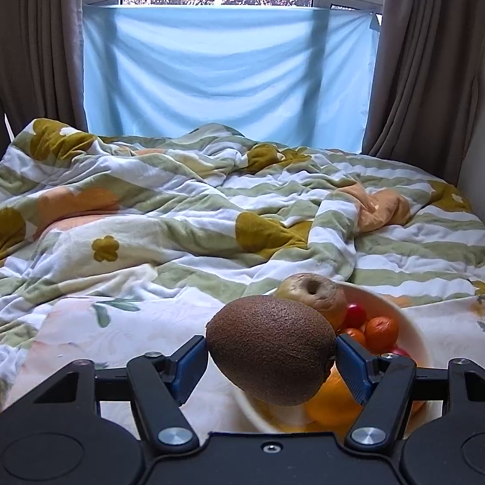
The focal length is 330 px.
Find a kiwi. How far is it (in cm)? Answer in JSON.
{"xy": [272, 345], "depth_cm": 12.4}
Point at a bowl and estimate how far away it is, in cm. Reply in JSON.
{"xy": [297, 421], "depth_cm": 26.1}
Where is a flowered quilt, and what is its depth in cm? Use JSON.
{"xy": [206, 217], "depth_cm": 74.1}
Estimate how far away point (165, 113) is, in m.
1.31
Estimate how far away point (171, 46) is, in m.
1.12
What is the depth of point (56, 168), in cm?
79.8
